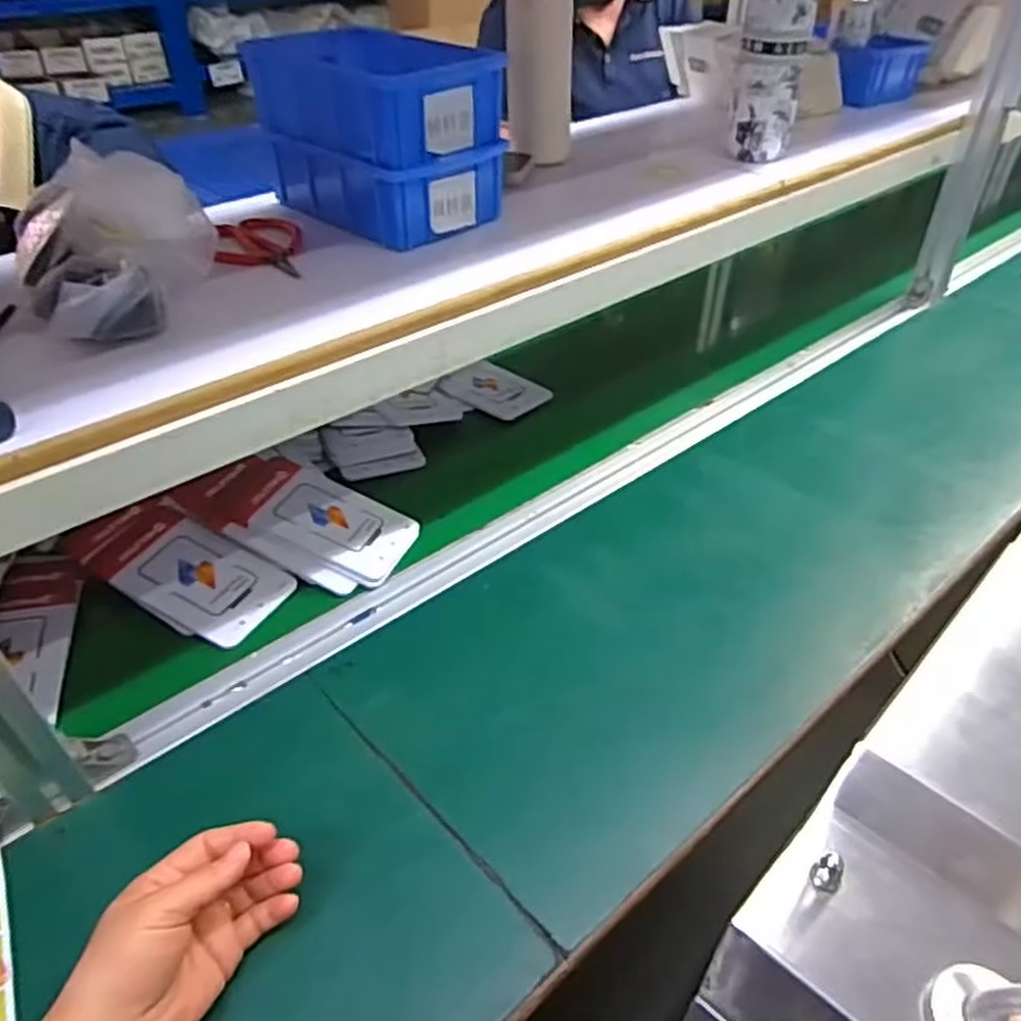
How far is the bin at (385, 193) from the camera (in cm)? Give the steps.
Edge pixels: (278, 192), (501, 199)
Real span: about 19.8 cm
Span in the image = sqrt((501 - 278)^2 + (199 - 192)^2) = 223 px
Focal length: about 770 px
Depth = focal length * real span / span in the image = 770 * 19.8 / 223 = 68.4 cm
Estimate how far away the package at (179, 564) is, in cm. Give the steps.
Edge pixels: (93, 521), (262, 622)
Real span: about 17.1 cm
Span in the image = sqrt((262 - 93)^2 + (622 - 521)^2) = 197 px
Depth = focal length * real span / span in the image = 770 * 17.1 / 197 = 66.8 cm
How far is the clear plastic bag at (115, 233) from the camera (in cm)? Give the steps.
Edge pixels: (16, 245), (217, 245)
Real span: about 13.2 cm
Span in the image = 217 - 16 = 201 px
Depth = focal length * real span / span in the image = 770 * 13.2 / 201 = 50.6 cm
